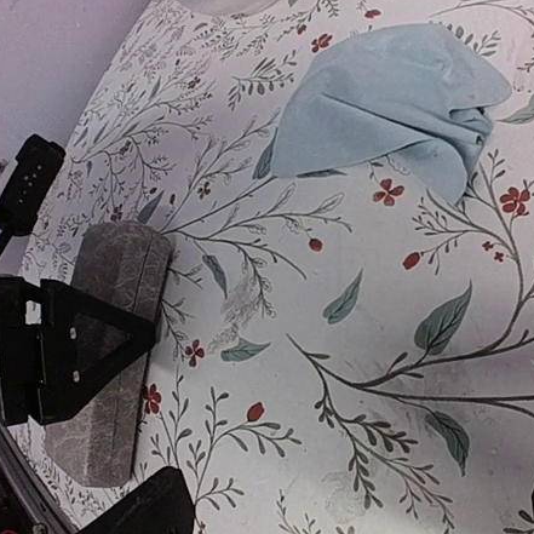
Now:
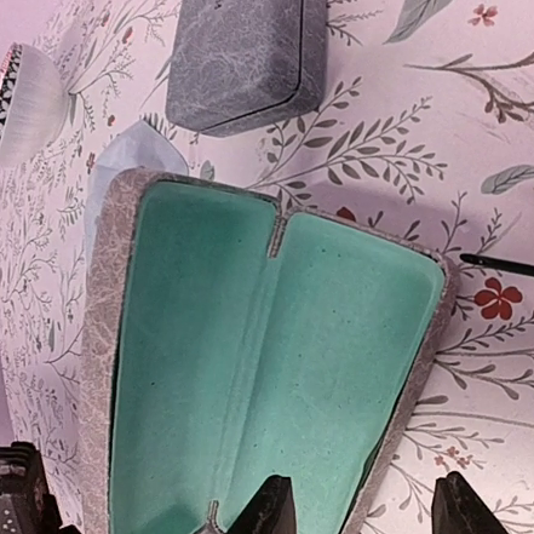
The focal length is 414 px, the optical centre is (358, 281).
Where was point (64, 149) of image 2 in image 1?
[270, 24]
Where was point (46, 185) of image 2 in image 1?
[219, 53]
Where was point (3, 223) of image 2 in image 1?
[114, 84]
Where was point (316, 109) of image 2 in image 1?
out of view
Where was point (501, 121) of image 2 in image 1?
out of view
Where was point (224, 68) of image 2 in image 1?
out of view
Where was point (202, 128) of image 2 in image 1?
out of view
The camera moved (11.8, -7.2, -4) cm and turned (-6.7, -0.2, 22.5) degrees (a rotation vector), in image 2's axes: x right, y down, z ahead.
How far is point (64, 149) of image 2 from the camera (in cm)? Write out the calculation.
Same point in image 1: (270, 24)
Lens distortion: too large to triangulate
Depth ≈ 29.7 cm
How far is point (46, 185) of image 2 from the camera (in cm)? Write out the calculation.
Same point in image 1: (219, 53)
Lens distortion: too large to triangulate
Depth ≈ 31.8 cm
